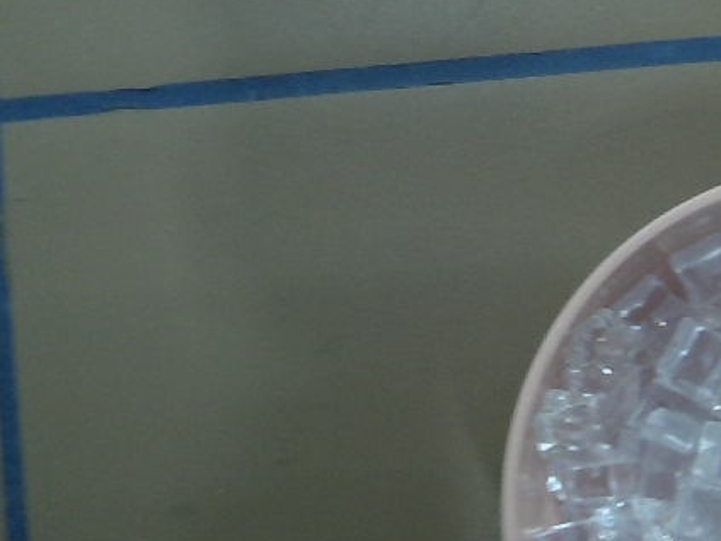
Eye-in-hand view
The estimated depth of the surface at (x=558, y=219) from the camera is 0.318 meters.
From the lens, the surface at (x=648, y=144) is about 0.316 meters away.
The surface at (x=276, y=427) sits 0.327 meters from the camera.
